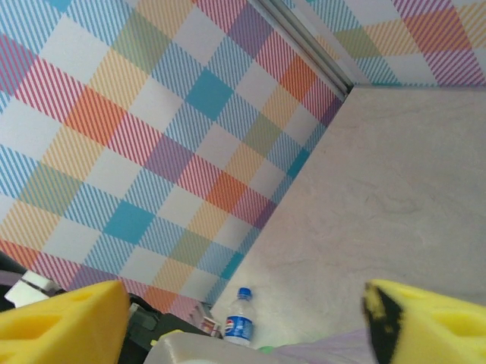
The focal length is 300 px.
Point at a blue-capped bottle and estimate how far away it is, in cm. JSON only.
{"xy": [238, 331], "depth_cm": 61.7}
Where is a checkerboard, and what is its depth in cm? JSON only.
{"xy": [162, 121], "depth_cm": 65.3}
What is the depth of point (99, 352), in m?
0.08
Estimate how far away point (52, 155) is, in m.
0.58
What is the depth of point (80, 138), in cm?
59.4
